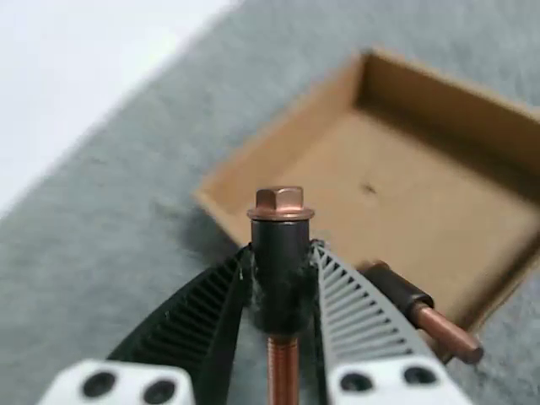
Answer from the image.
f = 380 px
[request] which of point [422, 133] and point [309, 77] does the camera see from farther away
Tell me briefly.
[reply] As for point [422, 133] and point [309, 77], the farther away is point [309, 77].
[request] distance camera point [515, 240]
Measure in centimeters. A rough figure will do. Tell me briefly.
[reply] Looking through the camera, point [515, 240] is about 20 centimeters away.
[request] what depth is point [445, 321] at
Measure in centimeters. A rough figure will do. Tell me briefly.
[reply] Seen from the camera, point [445, 321] lies at a depth of 15 centimeters.
